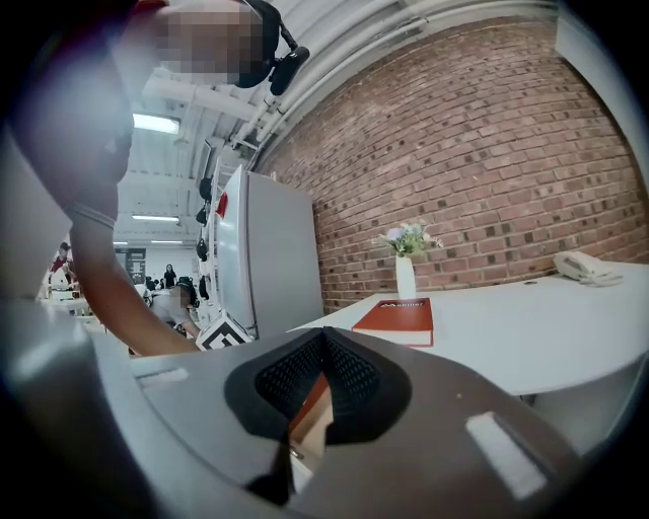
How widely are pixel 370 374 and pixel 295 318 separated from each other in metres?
0.88

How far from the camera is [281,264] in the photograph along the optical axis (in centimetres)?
84.0

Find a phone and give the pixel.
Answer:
(581,266)

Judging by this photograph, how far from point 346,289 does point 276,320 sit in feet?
1.58

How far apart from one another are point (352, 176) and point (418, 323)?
37.36 inches

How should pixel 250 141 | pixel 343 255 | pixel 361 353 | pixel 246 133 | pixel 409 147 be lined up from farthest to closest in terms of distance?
pixel 250 141 → pixel 246 133 → pixel 343 255 → pixel 409 147 → pixel 361 353

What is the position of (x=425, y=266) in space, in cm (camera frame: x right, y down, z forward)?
(48.9, 5.3, 66.9)

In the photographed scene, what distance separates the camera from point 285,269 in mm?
854

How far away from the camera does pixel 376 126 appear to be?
79.7 centimetres

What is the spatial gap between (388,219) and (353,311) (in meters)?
0.53

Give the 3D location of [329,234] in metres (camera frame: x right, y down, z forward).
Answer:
(0.028, -0.149, 1.098)

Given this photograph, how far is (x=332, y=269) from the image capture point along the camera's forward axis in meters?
1.08

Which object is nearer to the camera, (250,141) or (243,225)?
(243,225)

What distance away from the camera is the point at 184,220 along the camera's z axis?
386.5 cm

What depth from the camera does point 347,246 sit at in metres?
0.99

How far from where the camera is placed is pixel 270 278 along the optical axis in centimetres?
77.3

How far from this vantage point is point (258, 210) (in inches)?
30.14

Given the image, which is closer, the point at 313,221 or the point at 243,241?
the point at 243,241
